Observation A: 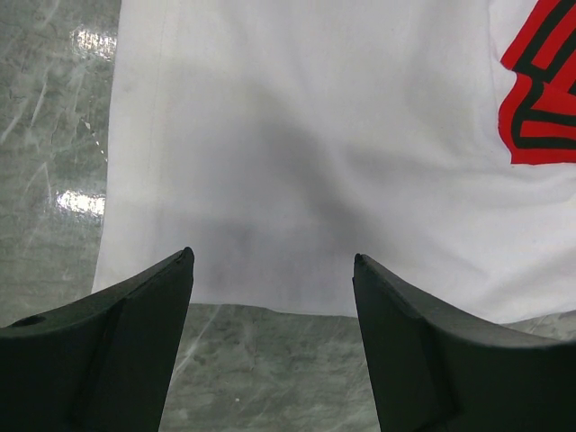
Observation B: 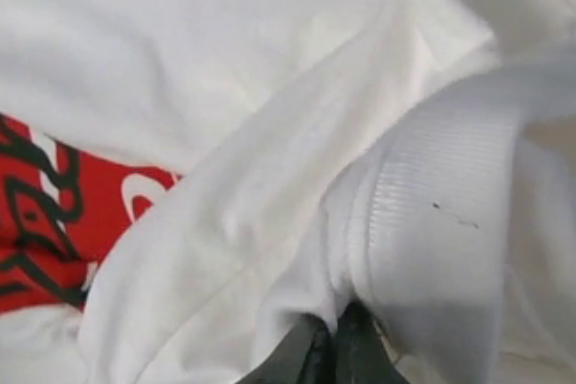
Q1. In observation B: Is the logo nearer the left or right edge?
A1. left

